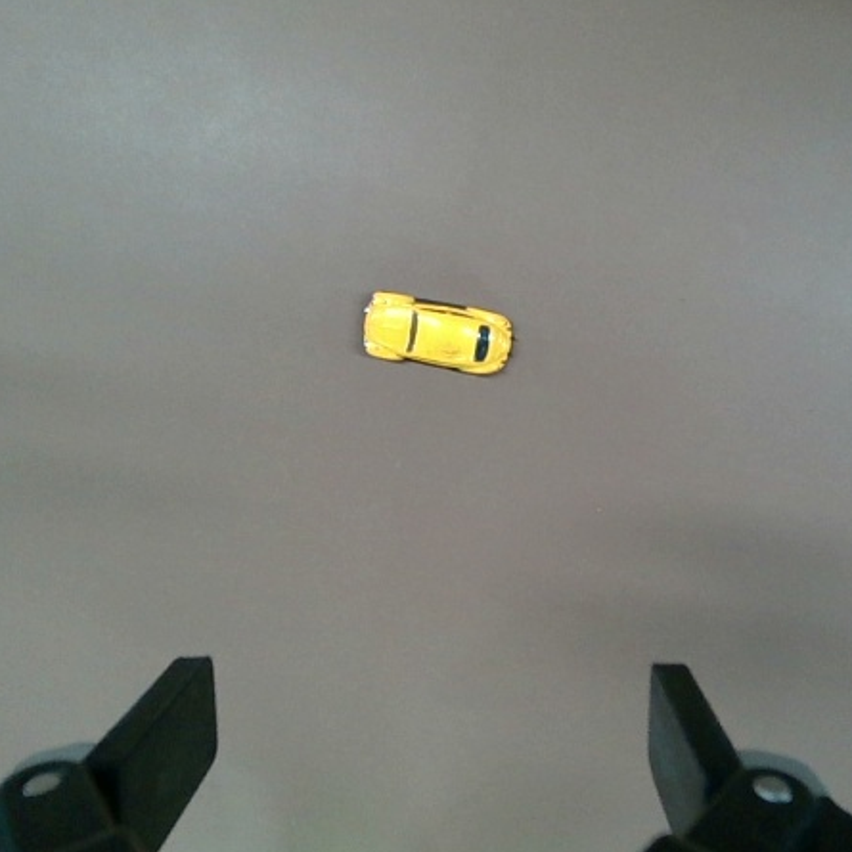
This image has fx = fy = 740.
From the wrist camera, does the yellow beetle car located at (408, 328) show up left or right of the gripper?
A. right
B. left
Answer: B
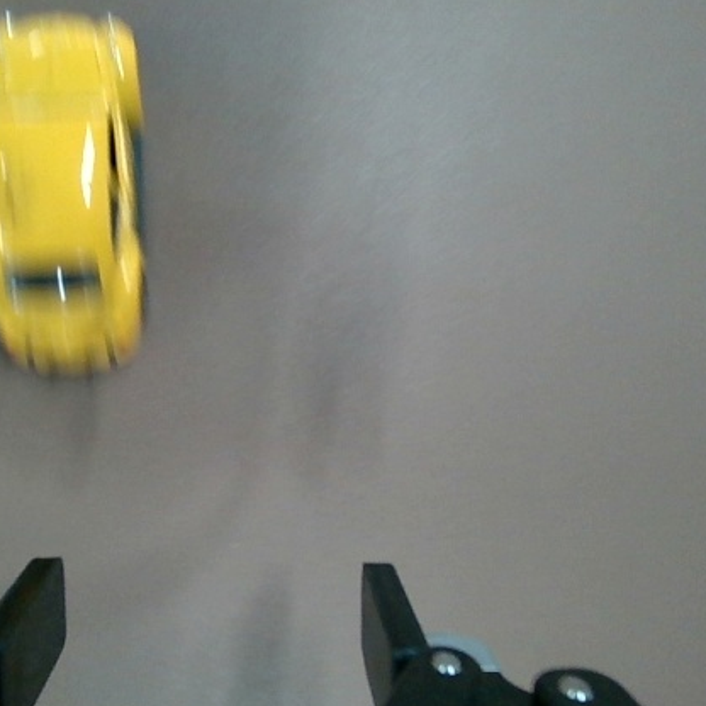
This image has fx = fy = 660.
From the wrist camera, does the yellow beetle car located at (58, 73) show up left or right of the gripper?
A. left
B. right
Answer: A
